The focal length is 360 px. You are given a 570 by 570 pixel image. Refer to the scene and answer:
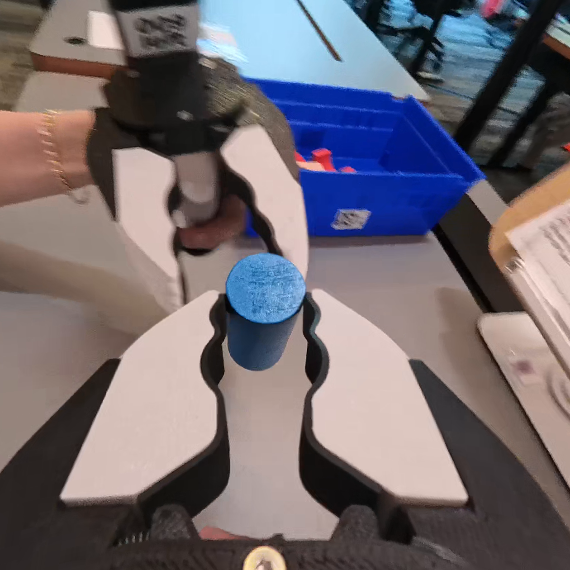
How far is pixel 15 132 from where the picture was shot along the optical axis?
0.880ft

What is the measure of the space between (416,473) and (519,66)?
919mm

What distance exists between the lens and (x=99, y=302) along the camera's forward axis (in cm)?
34.9

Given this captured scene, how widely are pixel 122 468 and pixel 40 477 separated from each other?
14mm

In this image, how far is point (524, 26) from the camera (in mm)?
728

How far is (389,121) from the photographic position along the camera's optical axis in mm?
607

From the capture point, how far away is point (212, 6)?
36.98 inches

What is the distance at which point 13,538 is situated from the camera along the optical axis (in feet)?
0.168

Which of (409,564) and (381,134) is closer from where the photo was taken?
(409,564)

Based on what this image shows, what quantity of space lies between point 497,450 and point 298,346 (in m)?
0.300

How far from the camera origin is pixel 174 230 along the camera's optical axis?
0.161 m

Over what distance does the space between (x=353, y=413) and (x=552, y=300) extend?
12.83 inches

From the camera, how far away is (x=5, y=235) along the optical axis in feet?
1.232

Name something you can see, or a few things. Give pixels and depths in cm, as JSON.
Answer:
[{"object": "blue bin", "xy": [371, 183], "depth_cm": 42.5}, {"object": "cylinder", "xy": [263, 319], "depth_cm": 12.6}]

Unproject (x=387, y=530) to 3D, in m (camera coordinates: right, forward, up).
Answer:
(0.018, 0.063, -0.045)

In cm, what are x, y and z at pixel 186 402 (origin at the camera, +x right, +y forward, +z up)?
(-2.2, 7.8, -2.7)
